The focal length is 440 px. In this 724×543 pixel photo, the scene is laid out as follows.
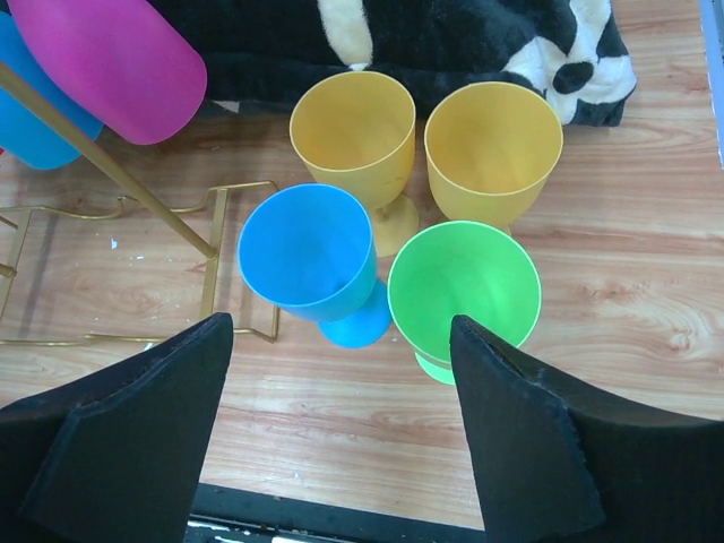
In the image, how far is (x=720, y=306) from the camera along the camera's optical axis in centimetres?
36.7

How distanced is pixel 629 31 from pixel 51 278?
69.8cm

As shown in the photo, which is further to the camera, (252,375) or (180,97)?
(252,375)

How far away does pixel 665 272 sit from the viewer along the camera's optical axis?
0.383 metres

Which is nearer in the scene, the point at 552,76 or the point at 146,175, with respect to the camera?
the point at 552,76

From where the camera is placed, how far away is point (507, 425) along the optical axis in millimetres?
94

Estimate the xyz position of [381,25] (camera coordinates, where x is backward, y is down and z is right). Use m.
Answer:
(-0.329, -0.183, 0.017)

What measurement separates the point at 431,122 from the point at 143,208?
37.3 cm

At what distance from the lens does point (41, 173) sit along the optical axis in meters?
0.554

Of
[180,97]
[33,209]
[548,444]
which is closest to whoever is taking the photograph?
[548,444]

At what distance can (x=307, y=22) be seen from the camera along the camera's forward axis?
1.123ft

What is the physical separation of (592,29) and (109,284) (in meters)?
0.519

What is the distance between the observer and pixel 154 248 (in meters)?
0.487

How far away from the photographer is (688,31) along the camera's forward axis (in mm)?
457

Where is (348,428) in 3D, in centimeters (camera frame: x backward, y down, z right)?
(-38.8, 14.1, -0.9)

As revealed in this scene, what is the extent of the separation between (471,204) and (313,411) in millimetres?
237

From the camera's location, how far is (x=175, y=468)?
104 mm

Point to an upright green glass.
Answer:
(464,289)
